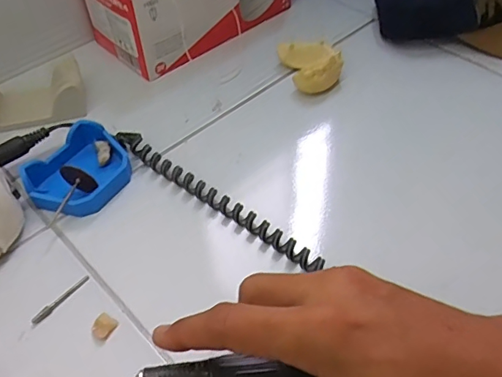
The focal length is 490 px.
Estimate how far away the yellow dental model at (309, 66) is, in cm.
47.0
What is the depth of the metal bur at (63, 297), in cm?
32.2
